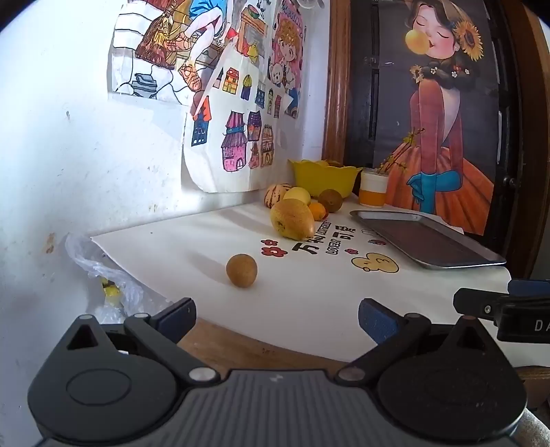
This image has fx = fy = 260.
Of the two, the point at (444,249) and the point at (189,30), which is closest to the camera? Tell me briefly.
The point at (189,30) is closer.
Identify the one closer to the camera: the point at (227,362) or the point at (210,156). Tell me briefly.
The point at (227,362) is closest.
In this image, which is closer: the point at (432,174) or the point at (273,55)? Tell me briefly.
Should be the point at (273,55).
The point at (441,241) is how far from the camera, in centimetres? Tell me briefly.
40.3 cm, roughly.
